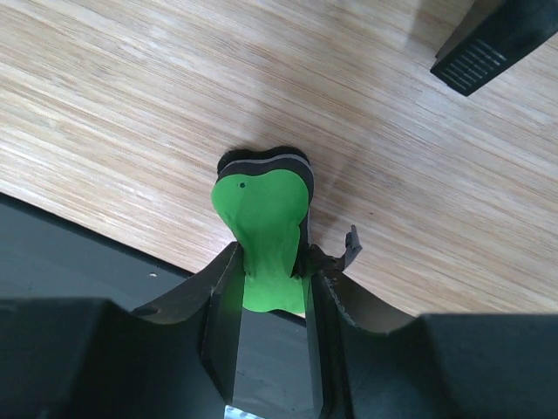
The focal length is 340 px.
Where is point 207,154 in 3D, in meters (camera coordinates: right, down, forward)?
(-0.030, -0.022, 0.141)

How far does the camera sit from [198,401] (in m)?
0.07

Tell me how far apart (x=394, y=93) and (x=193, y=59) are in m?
0.07

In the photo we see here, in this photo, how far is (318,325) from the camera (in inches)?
3.29

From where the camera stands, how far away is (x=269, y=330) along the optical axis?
19.3cm

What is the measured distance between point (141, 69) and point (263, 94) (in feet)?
0.15

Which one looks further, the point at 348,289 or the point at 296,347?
the point at 296,347

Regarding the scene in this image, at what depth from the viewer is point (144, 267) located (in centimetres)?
18.5

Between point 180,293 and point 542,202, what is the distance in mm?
130

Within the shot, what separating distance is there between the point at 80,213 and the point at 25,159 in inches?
1.36

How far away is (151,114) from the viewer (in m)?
0.14

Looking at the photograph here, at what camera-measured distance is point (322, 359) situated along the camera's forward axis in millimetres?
78

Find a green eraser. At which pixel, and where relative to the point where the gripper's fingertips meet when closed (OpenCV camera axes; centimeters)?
(261,227), offset (-0.4, -1.1, -2.0)

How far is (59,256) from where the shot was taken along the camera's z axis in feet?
0.63

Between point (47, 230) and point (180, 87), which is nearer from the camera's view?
point (180, 87)

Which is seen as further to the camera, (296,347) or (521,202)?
(296,347)

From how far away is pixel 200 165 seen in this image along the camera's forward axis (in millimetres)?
144

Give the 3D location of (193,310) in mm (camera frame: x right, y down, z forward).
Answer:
(-19, 22, 74)
